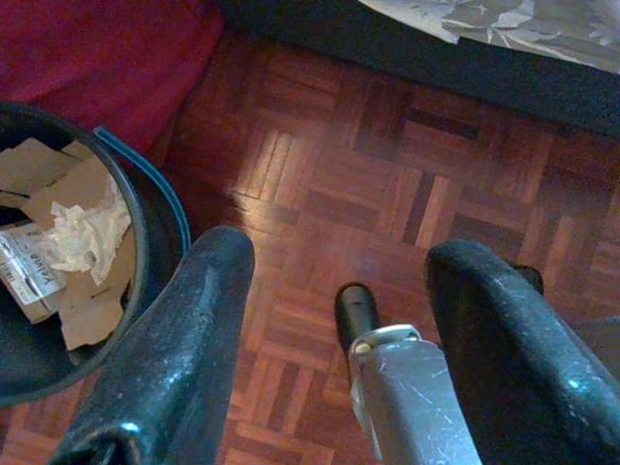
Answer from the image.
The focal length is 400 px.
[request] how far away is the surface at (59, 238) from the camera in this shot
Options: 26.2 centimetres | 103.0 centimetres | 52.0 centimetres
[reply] 52.0 centimetres
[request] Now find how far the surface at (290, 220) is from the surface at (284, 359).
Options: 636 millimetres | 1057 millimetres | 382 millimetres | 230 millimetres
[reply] 230 millimetres
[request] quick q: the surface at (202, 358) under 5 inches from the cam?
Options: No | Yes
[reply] Yes
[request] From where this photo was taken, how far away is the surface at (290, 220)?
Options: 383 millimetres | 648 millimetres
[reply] 648 millimetres
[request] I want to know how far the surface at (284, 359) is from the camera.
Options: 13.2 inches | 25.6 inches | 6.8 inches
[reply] 25.6 inches
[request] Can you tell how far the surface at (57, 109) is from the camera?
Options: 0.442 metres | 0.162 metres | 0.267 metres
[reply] 0.442 metres
